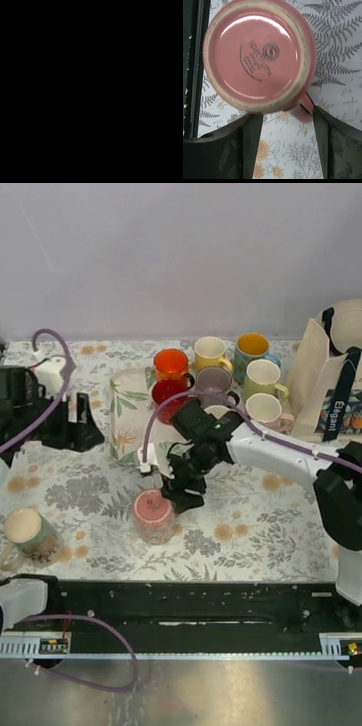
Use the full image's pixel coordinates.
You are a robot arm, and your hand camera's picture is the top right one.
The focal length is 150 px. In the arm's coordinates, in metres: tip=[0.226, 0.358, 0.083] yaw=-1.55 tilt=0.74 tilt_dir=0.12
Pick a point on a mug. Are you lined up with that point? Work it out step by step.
Mug: pixel (259, 56)
Where the gripper would land if lowered vertically: (291, 97)
Error right in the image: about -0.014 m
Error up in the image: about 0.050 m
Image right, in the arm's axes = (cos(yaw), sin(yaw)) = (cos(-1.55), sin(-1.55)) = (0.021, -1.000)
Image up, in the arm's axes = (-sin(yaw), cos(yaw)) = (1.000, 0.021)
Move = error right * image right + error up * image up = -0.014 * (0.021, -1.000) + 0.050 * (1.000, 0.021) = (0.050, 0.015) m
New position = tip + move = (0.226, 0.358) + (0.050, 0.015) = (0.276, 0.373) m
Distance to move = sqrt(0.050^2 + 0.015^2) = 0.052 m
Lined up (within 0.02 m)? 0.052 >= 0.02, so no
